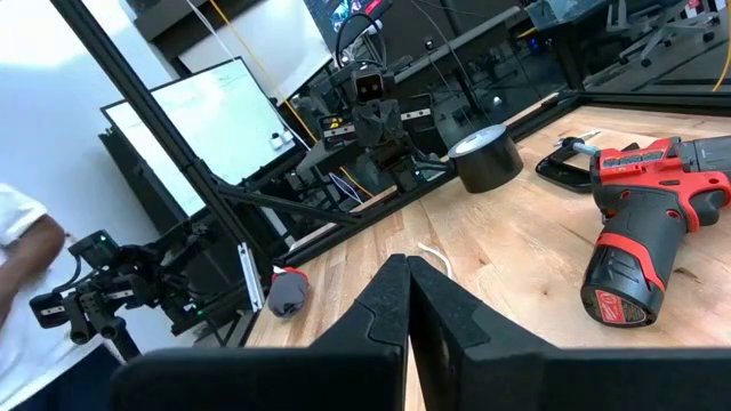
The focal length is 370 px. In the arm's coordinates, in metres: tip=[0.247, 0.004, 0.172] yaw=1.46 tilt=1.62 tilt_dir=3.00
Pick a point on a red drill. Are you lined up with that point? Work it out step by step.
Red drill: at (660, 186)
Where the gripper would land, going straight down: below the picture
Offset right in the picture ≈ 0.191 m
Offset up in the picture ≈ 0.203 m
Picture right, in the arm's axes = (cos(yaw), sin(yaw)) = (cos(1.46), sin(1.46)) = (0.111, 0.994)
Picture up, in the arm's axes = (-sin(yaw), cos(yaw)) = (-0.994, 0.111)
Move = offset right × picture right + offset up × picture up = 0.191 × (0.111, 0.994) + 0.203 × (-0.994, 0.111) = (-0.181, 0.212) m
New position = tip + move = (0.247, 0.004) + (-0.181, 0.212) = (0.066, 0.216) m
Length of the move = √((-0.181)² + 0.212²) = 0.279 m
Lined up (within 0.02 m)? 0.279 ≥ 0.02, so no
